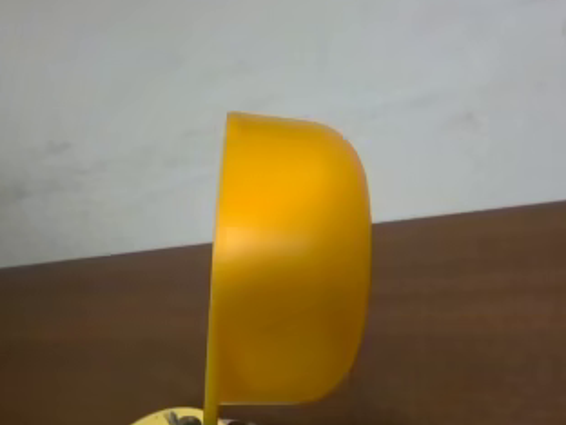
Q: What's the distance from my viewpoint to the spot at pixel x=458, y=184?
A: 55.9 cm
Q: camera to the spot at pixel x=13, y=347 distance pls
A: 69.8 cm
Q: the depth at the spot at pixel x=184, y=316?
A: 61.6 cm
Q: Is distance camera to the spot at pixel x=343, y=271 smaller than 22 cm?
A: yes
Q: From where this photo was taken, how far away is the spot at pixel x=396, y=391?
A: 44.4 cm
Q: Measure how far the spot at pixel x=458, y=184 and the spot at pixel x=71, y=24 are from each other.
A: 40.1 cm
